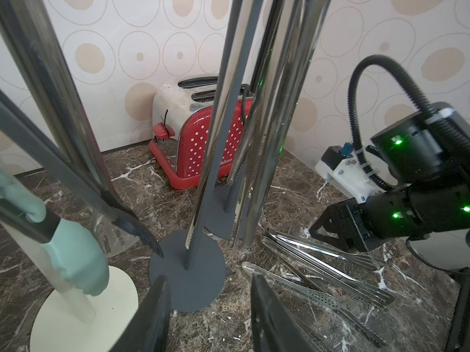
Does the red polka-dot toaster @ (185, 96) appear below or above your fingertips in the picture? above
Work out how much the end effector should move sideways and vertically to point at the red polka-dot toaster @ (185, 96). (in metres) 0.051 meters left, 0.026 meters up
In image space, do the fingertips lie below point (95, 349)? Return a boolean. false
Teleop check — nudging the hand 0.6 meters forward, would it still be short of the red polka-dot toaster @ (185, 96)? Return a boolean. false
